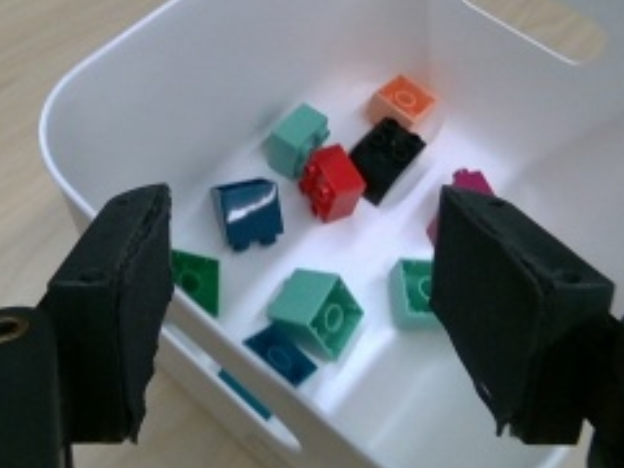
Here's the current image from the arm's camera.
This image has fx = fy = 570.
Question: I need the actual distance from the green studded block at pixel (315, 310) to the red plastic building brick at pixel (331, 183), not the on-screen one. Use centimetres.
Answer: 7.5 cm.

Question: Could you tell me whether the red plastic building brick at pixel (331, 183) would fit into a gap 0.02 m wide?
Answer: No.

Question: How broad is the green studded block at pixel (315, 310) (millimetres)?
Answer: 42 mm.

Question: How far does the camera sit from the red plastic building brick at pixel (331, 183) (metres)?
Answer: 0.308 m.

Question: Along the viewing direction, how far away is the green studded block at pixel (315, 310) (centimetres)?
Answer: 26.7 cm.

